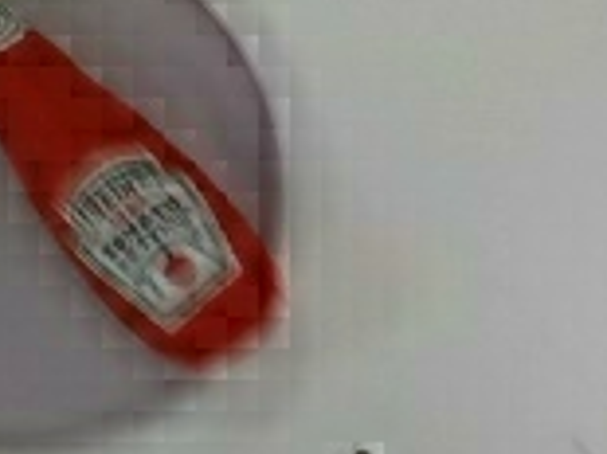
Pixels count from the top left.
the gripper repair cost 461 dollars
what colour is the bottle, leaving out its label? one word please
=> red
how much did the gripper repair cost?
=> 461 dollars
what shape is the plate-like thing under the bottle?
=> it looks round, with a curved edge.
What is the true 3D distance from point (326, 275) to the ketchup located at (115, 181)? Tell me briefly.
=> About 11.3 cm.
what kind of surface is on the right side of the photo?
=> a plain, pale grey surface
